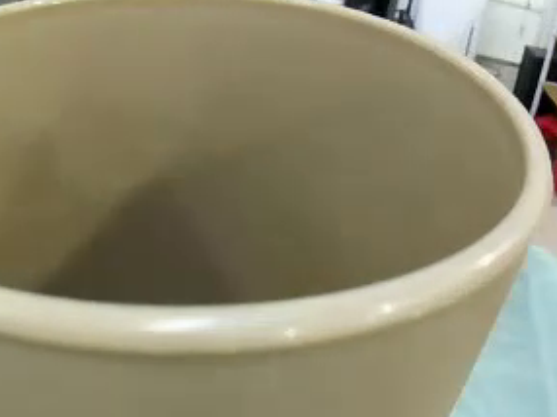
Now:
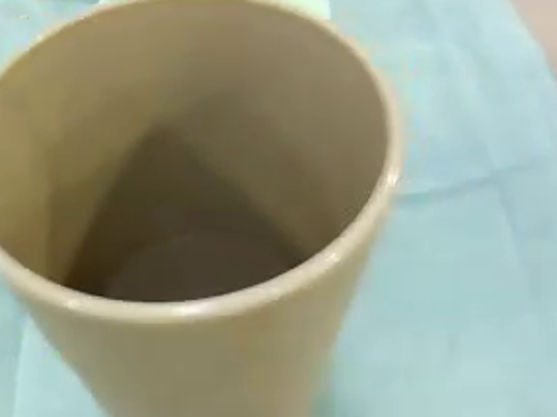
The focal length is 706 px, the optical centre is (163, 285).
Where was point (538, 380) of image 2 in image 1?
out of view
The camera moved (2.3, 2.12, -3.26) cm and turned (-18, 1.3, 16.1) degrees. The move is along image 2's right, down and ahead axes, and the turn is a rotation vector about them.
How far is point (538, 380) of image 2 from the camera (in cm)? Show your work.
Match in image 1: out of view, so can't triangulate
Estimated depth ~ 25.9 cm
